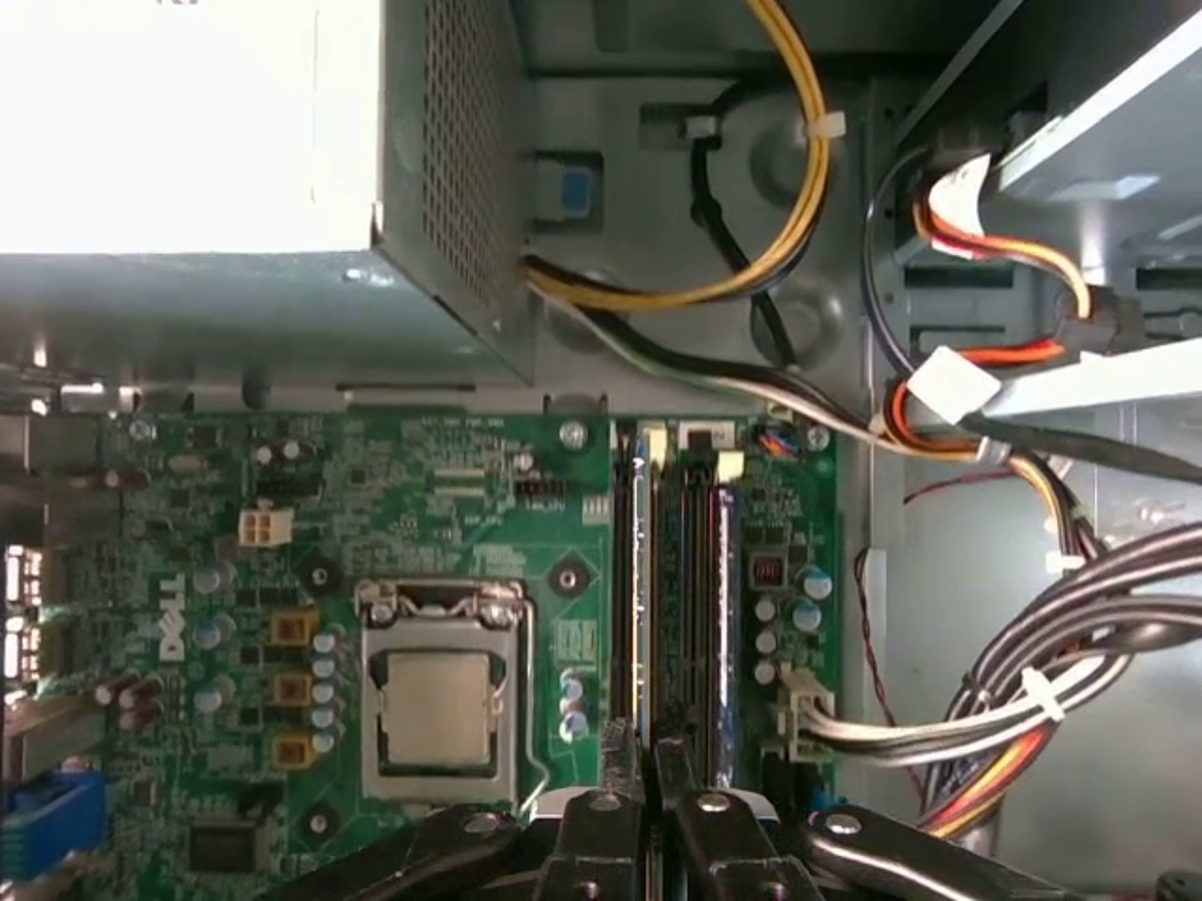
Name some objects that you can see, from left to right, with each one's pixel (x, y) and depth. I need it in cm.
- blue connector: [57, 815], 21.0 cm
- green motherboard: [299, 639], 21.9 cm
- yellow cable: [998, 768], 17.0 cm
- yellow cable: [1024, 468], 19.4 cm
- yellow cable: [1069, 273], 14.8 cm

